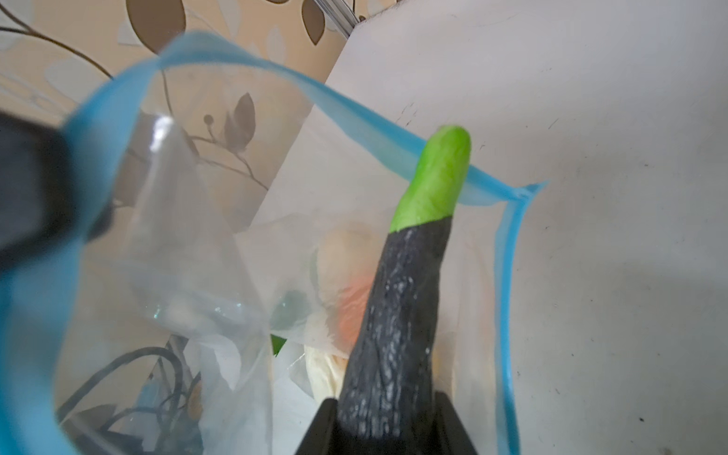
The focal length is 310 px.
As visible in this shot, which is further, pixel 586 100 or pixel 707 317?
pixel 586 100

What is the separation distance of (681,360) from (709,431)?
0.029 metres

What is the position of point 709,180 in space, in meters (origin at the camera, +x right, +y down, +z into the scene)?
(0.200, -0.025, 0.169)

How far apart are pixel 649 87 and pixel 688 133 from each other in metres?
0.049

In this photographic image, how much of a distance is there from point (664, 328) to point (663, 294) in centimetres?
1.7

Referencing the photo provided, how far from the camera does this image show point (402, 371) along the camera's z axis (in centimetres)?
7.2

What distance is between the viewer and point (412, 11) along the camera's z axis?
542 mm

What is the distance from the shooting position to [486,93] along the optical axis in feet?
1.072

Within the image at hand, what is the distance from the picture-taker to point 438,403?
0.085 metres

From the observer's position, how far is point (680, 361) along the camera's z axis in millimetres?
147

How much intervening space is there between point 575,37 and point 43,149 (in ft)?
1.207

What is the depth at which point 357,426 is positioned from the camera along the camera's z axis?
72 millimetres

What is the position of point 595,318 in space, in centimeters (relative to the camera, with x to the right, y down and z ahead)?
(14.0, 5.2, 17.9)

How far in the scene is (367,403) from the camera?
72mm

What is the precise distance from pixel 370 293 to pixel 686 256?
19.3 centimetres

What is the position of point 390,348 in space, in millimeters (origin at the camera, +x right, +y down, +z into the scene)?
(7, 27, 74)

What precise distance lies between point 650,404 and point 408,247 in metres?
0.171

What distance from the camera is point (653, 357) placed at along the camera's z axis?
15.5cm

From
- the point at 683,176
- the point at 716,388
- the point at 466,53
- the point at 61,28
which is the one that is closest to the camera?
the point at 716,388

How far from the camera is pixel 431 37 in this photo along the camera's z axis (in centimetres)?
45.8

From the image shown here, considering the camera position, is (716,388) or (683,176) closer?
(716,388)

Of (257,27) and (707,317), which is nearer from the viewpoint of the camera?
(707,317)

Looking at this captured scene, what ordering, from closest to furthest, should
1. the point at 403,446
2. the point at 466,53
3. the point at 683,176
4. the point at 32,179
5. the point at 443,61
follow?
the point at 32,179 → the point at 403,446 → the point at 683,176 → the point at 466,53 → the point at 443,61
